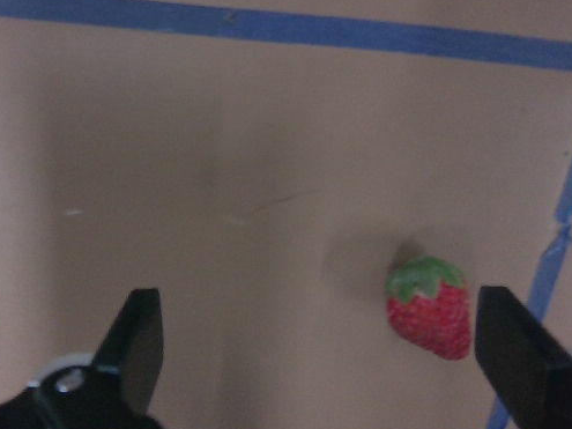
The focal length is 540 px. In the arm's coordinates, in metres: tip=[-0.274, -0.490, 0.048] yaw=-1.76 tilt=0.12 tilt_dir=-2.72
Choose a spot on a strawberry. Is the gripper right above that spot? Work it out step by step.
Strawberry: at (426, 290)
Spot straight below the gripper: (302, 238)
Offset right in the image ≈ 0.041 m
Offset up in the image ≈ -0.011 m
Image right, in the arm's axes = (cos(yaw), sin(yaw)) = (cos(-1.76), sin(-1.76)) = (-0.188, -0.982)
Image up, in the arm's axes = (-sin(yaw), cos(yaw)) = (0.982, -0.188)
Move = offset right × image right + offset up × image up = 0.041 × (-0.188, -0.982) + (-0.011) × (0.982, -0.188) = (-0.019, -0.038) m
Target = tip + move = (-0.274, -0.490) + (-0.019, -0.038) = (-0.293, -0.528) m
Length of the move = √((-0.019)² + (-0.038)²) = 0.042 m
Lined up (within 0.02 m)? 0.042 ≥ 0.02, so no
